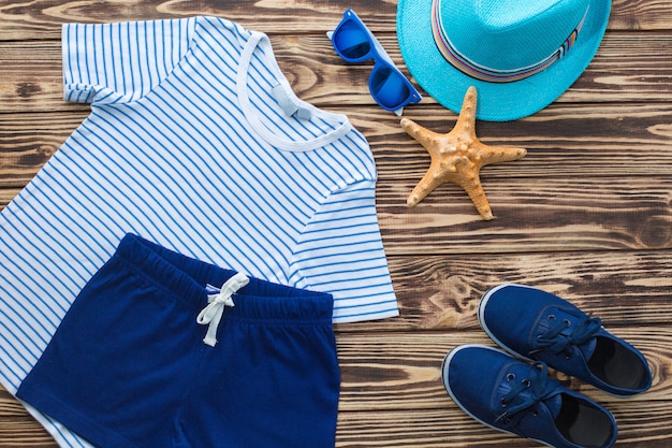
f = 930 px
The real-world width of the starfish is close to five inches.
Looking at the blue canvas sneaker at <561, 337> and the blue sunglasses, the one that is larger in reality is the blue canvas sneaker.
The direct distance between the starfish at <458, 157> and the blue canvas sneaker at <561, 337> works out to eight inches.
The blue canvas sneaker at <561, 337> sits thirty-six inches from the camera.
